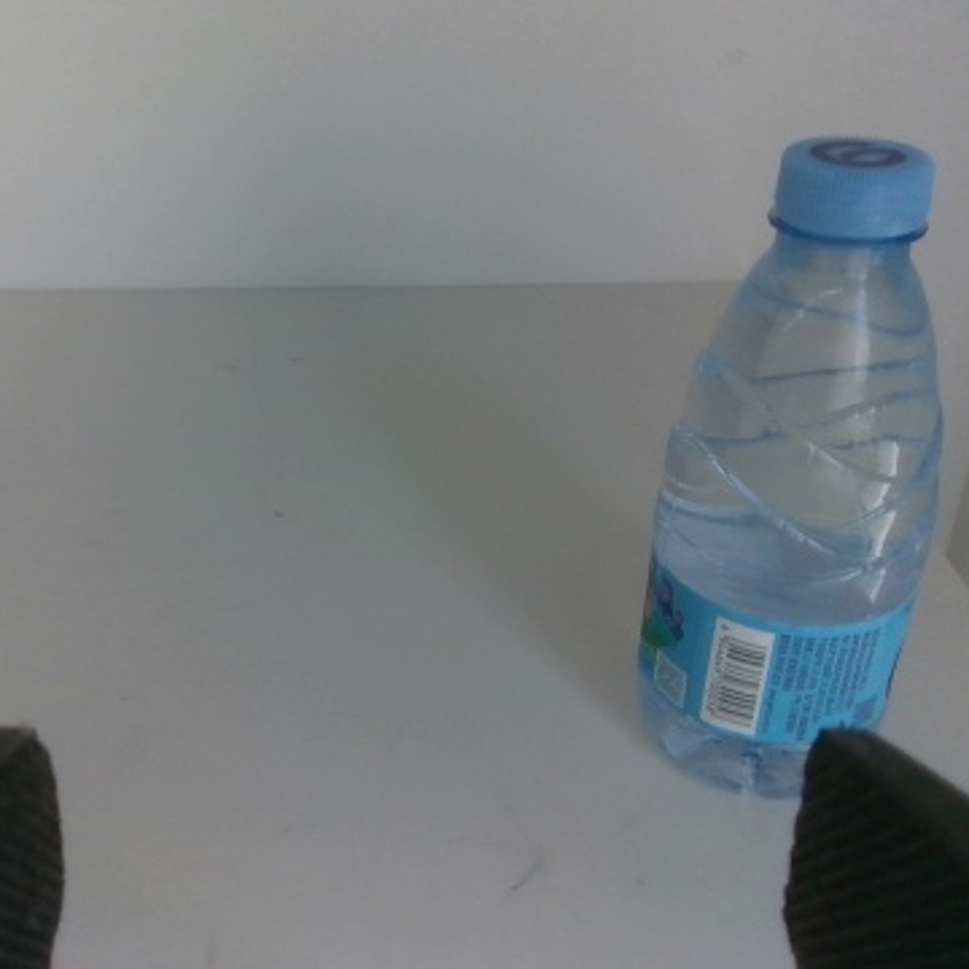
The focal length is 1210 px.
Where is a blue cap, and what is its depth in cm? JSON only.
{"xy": [857, 178], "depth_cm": 24.4}
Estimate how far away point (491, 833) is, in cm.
31.4
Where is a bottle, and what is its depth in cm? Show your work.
Position in the image: (795, 507)
Edges: (746, 792), (862, 138)
Size in the image = sqrt((862 - 746)^2 + (792 - 138)^2) = 664 px
Physical size ≈ 16.3 cm
Distance = focal length * physical size / size in the image = 1210 * 16.3 / 664 = 29.7 cm
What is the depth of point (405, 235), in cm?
61.3
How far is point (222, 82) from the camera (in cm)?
56.9
